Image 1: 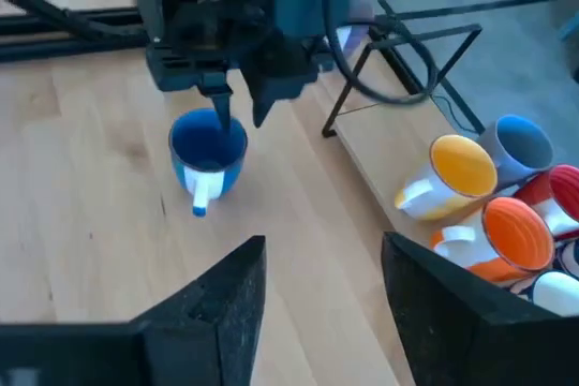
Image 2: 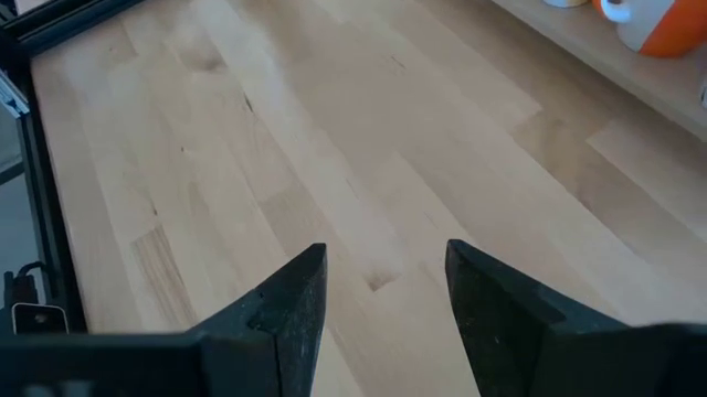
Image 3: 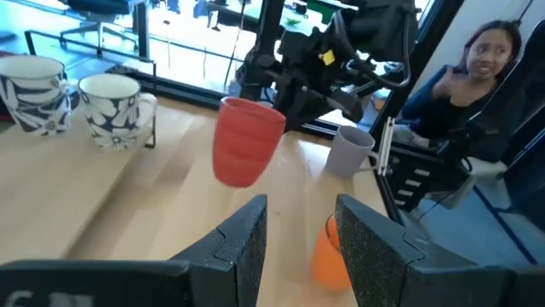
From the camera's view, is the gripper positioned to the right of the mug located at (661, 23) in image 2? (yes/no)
no
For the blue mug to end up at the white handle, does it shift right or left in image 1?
right
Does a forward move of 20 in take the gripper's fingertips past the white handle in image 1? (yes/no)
yes
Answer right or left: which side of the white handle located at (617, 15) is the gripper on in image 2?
left
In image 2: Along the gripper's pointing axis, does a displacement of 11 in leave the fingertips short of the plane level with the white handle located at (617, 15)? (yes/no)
no
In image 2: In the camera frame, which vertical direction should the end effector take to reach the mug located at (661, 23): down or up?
up
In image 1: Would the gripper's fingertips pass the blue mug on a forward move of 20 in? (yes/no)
yes
